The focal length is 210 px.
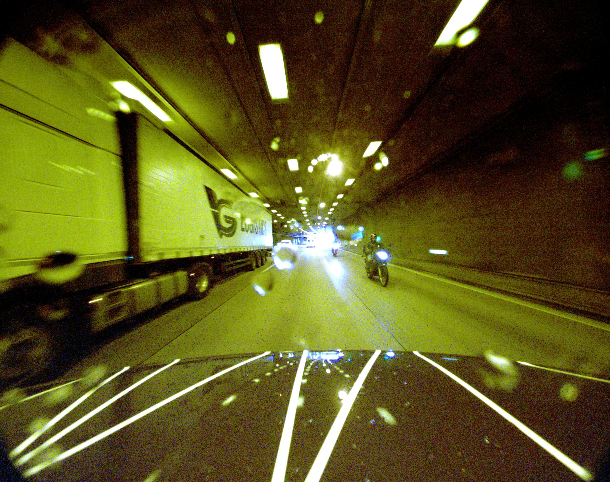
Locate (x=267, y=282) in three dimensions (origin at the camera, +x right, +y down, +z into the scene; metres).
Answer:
(-1.59, 1.60, 8.74)

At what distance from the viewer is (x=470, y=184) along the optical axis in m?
8.09

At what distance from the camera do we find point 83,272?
278cm

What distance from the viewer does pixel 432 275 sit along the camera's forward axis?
9.19 metres

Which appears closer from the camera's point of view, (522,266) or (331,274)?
(522,266)

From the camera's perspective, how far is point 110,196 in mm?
3220

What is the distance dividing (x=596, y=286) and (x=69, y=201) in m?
9.67

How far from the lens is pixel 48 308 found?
2546 millimetres

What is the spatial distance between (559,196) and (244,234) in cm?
1018

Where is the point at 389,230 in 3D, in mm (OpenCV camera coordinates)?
(6503, -1040, 16710)

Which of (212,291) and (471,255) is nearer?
(212,291)

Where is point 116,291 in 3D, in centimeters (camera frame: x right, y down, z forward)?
(-289, 72, 326)

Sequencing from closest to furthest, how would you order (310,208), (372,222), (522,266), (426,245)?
(522,266) < (426,245) < (372,222) < (310,208)

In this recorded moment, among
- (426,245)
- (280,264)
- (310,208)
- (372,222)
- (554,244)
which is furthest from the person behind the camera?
(310,208)

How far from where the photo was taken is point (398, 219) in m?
14.9

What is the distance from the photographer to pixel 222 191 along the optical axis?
741 cm

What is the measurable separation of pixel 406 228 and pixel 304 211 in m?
13.7

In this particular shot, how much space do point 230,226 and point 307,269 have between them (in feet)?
17.9

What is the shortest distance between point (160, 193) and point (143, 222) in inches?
30.6

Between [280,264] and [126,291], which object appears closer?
[126,291]

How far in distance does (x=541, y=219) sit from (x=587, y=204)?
96cm

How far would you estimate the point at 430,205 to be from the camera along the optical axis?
10.9 m

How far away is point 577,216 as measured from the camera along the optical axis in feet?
16.1
